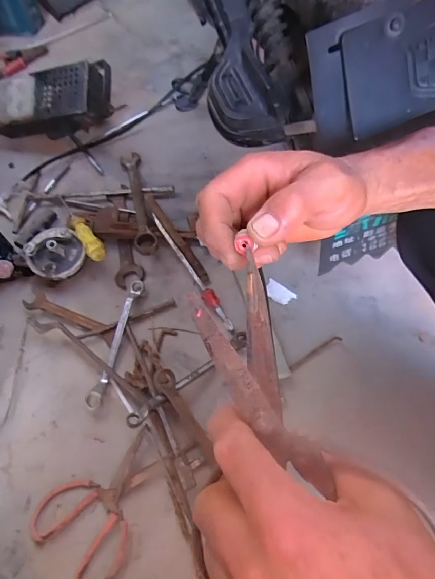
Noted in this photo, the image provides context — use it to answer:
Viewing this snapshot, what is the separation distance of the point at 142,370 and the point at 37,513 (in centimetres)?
24.1

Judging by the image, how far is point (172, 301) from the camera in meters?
0.665

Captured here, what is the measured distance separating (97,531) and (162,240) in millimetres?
471

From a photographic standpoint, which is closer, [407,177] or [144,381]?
[407,177]

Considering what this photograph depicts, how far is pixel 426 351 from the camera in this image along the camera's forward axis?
2.011ft

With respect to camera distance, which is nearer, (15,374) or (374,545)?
(374,545)

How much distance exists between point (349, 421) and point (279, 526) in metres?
0.480

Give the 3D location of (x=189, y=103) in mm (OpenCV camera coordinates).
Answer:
(-66, -432, 875)

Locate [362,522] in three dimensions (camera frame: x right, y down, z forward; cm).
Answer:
(5.9, 9.6, 15.5)

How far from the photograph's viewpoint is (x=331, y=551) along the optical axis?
0.480 ft

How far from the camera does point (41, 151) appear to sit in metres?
0.899

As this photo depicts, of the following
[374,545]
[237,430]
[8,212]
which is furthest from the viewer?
[8,212]

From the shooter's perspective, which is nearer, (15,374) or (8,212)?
(15,374)

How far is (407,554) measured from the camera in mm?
147

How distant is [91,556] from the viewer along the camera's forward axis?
0.509 m

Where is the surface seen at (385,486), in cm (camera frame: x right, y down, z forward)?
(7.7, 9.1, 17.4)

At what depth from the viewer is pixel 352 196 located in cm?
23.4

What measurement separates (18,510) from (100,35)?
116.3cm

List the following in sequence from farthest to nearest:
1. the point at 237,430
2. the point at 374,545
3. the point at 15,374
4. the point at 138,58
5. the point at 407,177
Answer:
the point at 138,58
the point at 15,374
the point at 407,177
the point at 237,430
the point at 374,545

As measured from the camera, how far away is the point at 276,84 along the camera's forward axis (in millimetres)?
518

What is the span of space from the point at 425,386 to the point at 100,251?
0.574m

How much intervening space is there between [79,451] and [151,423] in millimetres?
116

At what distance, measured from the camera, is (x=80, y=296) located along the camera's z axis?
2.194 feet
